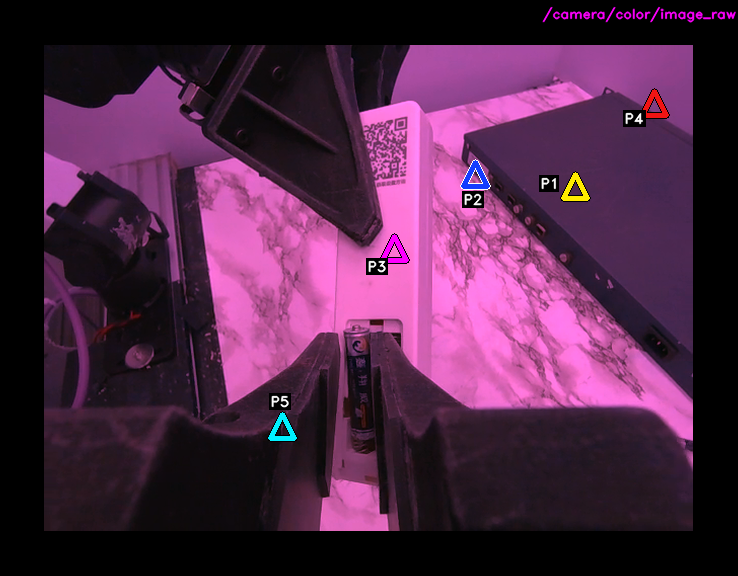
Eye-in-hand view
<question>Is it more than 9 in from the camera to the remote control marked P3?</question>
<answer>no</answer>
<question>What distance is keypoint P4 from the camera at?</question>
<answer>around 24.1 in</answer>
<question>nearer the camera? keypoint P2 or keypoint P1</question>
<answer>keypoint P1</answer>
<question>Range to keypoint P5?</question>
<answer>around 2.7 in</answer>
